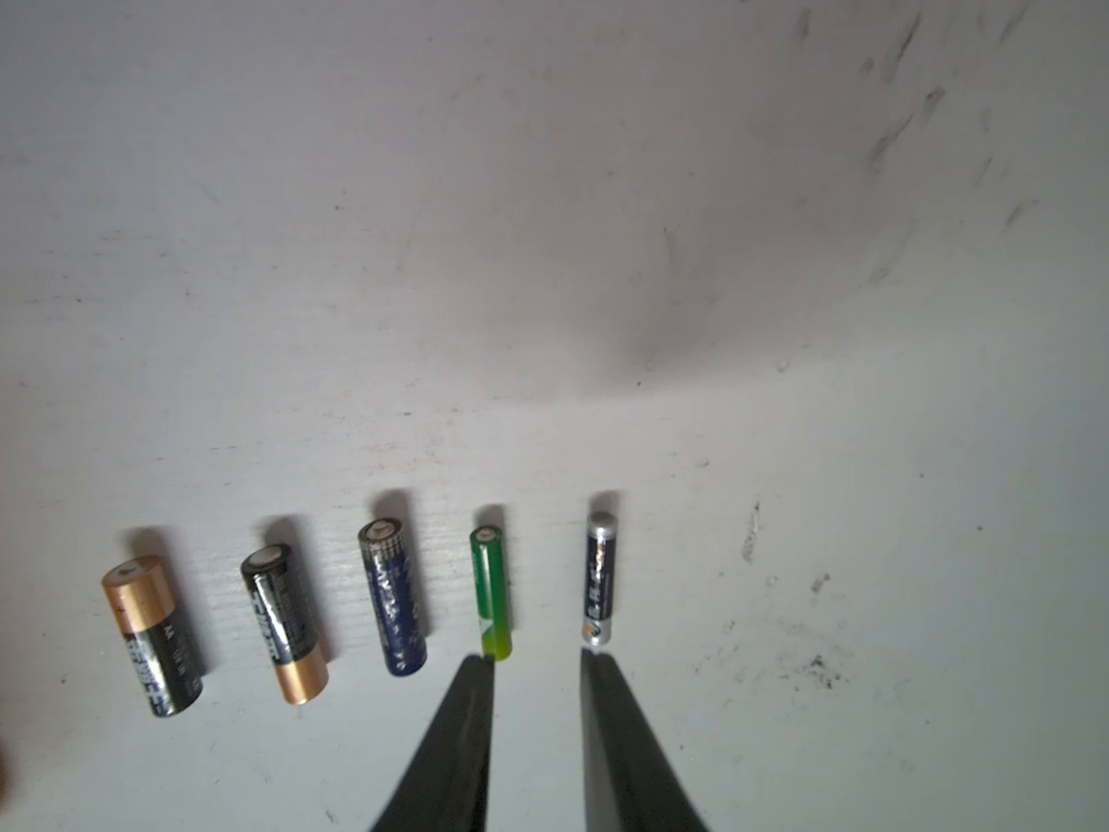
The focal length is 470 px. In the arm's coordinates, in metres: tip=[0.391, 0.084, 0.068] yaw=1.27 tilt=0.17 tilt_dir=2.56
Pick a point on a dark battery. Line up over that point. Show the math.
Dark battery: pixel (381, 535)
Spot straight below the gripper: (524, 527)
Gap right in the image ≈ -0.042 m
Gap up in the image ≈ 0.004 m
Image right, in the arm's axes = (cos(yaw), sin(yaw)) = (cos(1.27), sin(1.27)) = (0.296, 0.955)
Image up, in the arm's axes = (-sin(yaw), cos(yaw)) = (-0.955, 0.296)
Move = gap right × image right + gap up × image up = -0.042 × (0.296, 0.955) + 0.004 × (-0.955, 0.296) = (-0.016, -0.039) m
New position = tip + move = (0.391, 0.084) + (-0.016, -0.039) = (0.375, 0.045) m
Length of the move = √((-0.016)² + (-0.039)²) = 0.042 m
Lined up to begin with (within 0.02 m)? 0.042 ≥ 0.02, so no
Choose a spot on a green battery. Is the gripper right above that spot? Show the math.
Green battery: pixel (487, 539)
Spot straight below the gripper: (524, 527)
Gap right in the image ≈ -0.011 m
Gap up in the image ≈ 0.001 m
Image right, in the arm's axes = (cos(yaw), sin(yaw)) = (cos(1.27), sin(1.27)) = (0.296, 0.955)
Image up, in the arm's axes = (-sin(yaw), cos(yaw)) = (-0.955, 0.296)
Move = gap right × image right + gap up × image up = -0.011 × (0.296, 0.955) + 0.001 × (-0.955, 0.296) = (-0.004, -0.010) m
New position = tip + move = (0.391, 0.084) + (-0.004, -0.010) = (0.387, 0.074) m
Length of the move = √((-0.004)² + (-0.010)²) = 0.011 m
Lined up (within 0.02 m)? 0.011 < 0.02, so yes
